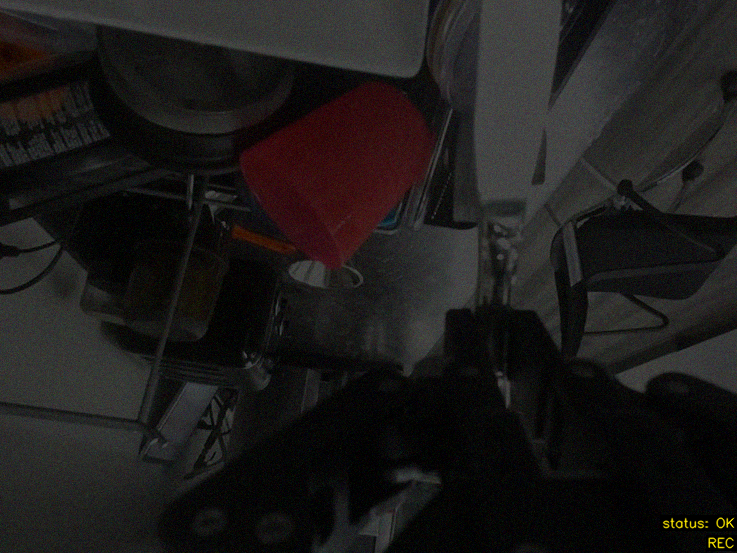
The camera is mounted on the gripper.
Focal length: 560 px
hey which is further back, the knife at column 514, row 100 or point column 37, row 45 Point column 37, row 45
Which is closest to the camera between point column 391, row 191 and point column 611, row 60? Point column 391, row 191
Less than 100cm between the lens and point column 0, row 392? Yep
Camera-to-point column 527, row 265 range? 290.0cm
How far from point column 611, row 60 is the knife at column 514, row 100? 39.3cm
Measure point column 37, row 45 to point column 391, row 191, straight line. 24.5cm
